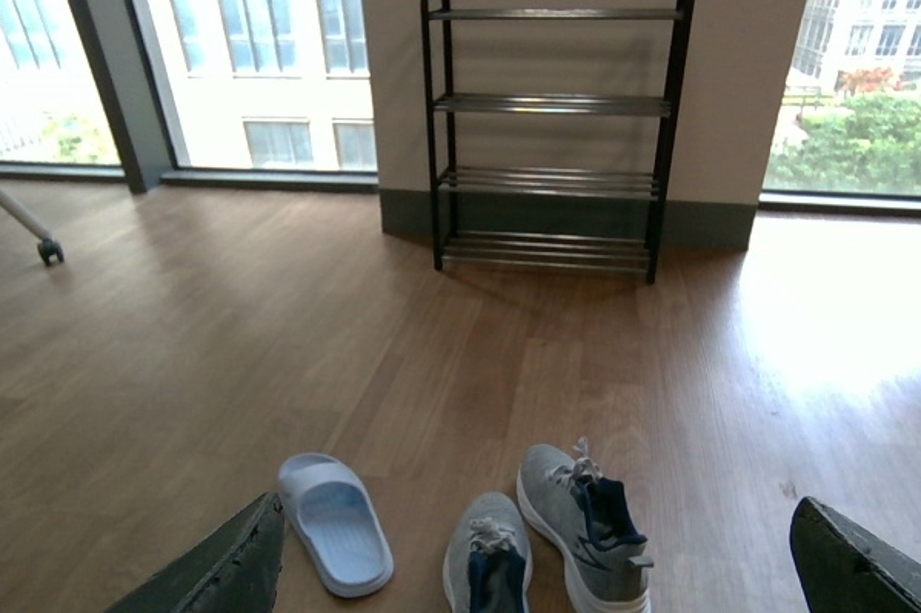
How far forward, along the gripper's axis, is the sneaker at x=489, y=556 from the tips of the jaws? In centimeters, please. 30 centimeters along the approach axis.
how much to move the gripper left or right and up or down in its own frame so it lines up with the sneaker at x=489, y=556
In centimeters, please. The gripper should go 1 centimeter left and 33 centimeters down.
